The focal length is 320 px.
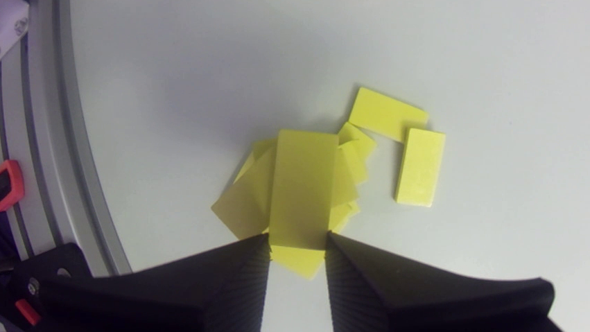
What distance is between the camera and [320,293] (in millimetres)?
178

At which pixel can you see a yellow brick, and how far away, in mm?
(303,181), 125 mm

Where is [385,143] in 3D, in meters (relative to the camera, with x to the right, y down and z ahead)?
(0.050, -0.012, 0.172)

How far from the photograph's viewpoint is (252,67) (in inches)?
7.01

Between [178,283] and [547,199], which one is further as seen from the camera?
[547,199]

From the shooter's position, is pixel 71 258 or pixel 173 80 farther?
pixel 173 80

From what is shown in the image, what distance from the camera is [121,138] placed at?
0.614 ft

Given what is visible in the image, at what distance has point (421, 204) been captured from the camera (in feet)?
0.543

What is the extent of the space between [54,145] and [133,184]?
6.0 centimetres

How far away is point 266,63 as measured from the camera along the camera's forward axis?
177 mm

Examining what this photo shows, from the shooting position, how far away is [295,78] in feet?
0.578

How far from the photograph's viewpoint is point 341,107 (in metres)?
0.174

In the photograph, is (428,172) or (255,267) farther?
(428,172)

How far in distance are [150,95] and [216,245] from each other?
0.102m

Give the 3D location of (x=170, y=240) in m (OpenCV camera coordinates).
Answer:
(-0.079, 0.047, 0.186)

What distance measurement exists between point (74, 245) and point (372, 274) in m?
0.169

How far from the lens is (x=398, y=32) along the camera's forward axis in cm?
17.0

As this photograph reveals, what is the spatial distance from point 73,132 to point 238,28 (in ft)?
0.427
